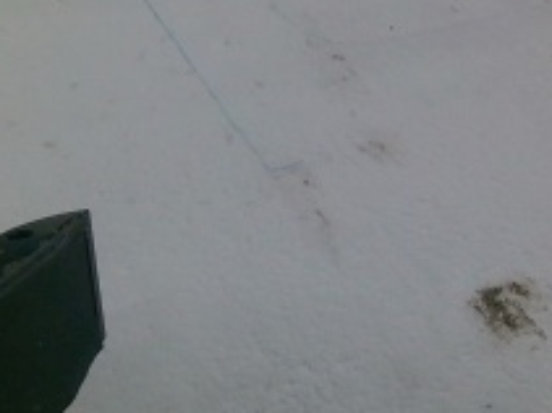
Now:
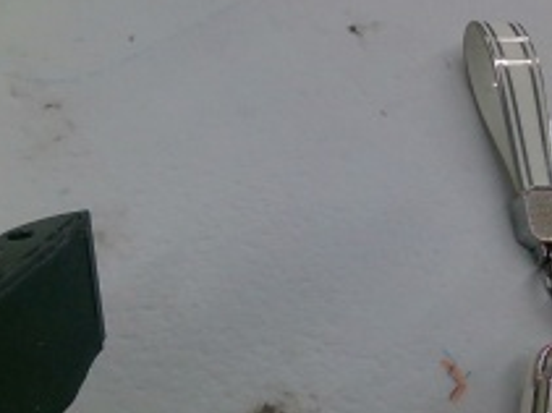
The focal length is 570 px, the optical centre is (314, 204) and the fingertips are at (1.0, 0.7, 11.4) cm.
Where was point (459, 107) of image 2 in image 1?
out of view
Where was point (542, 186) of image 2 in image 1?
out of view
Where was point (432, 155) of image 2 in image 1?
out of view
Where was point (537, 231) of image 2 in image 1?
out of view
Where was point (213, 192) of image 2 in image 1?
[462, 138]
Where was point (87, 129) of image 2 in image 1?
[364, 77]
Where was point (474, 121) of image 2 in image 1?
out of view
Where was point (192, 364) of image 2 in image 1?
[457, 243]
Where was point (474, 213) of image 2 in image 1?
out of view
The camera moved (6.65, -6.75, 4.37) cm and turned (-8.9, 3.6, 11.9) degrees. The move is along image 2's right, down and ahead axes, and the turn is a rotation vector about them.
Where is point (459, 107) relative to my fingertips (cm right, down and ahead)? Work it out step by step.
Match in image 1: out of view, so can't triangulate
Depth ≈ 21.1 cm
Right of the camera = (x − centre x) × depth ÷ focal length = (459 − 314) × 21.1 ÷ 570 = 5.4 cm
Down from the camera = (y − centre y) × depth ÷ focal length = (107 − 204) × 21.1 ÷ 570 = -3.6 cm
Offset = (right, down, depth) − fingertips = (5.4, -3.6, 21.1) − (1.0, 0.7, 11.4) = (4.4, -4.3, 9.7) cm
Is that point where the fingertips would close? no
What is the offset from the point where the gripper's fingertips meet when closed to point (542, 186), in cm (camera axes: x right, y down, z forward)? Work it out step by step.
Match in image 1: out of view, so can't triangulate
Depth ≈ 17.8 cm
Right of the camera = (x − centre x) × depth ÷ focal length = (542 − 314) × 17.8 ÷ 570 = 7.1 cm
Down from the camera = (y − centre y) × depth ÷ focal length = (186 − 204) × 17.8 ÷ 570 = -0.6 cm
Offset = (right, down, depth) − fingertips = (7.1, -0.6, 17.8) − (1.0, 0.7, 11.4) = (6.1, -1.3, 6.4) cm
Is that point where the fingertips would close? no
